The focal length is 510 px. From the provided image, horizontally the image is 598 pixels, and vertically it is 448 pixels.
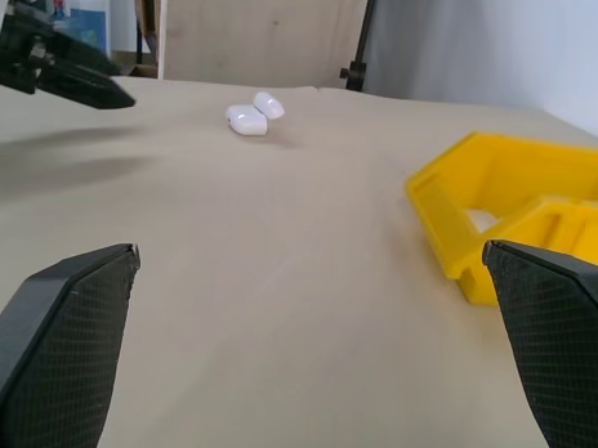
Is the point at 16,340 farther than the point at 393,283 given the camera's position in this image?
No

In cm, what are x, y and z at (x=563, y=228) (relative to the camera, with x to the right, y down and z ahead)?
(14.5, 0.3, 28.0)

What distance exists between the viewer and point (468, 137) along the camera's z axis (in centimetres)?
37.8

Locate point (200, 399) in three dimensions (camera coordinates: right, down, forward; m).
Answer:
(-0.044, 0.078, 0.222)

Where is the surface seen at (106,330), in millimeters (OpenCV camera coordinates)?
(-32, 18, 84)

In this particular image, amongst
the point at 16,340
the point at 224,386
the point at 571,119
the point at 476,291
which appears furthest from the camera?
the point at 571,119

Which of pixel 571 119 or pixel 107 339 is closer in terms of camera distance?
pixel 107 339

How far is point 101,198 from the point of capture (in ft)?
1.197

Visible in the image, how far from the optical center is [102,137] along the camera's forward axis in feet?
1.523

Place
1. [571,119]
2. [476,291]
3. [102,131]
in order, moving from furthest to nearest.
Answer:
1. [571,119]
2. [102,131]
3. [476,291]

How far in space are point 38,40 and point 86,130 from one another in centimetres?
10.2

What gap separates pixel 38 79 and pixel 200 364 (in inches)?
11.54

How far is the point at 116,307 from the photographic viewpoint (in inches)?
3.56

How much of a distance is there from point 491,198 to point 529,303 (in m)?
0.330

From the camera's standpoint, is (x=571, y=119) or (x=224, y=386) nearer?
(x=224, y=386)

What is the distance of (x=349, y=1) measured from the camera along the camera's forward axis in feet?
3.232

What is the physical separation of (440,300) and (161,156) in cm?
26.8

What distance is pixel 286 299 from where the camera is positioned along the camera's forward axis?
0.298m

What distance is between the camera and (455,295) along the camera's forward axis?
0.330 m

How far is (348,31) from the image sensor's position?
100.6cm

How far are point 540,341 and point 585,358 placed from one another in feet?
0.039

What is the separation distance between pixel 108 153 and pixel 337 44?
2.267 ft

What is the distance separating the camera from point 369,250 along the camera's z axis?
1.202 feet
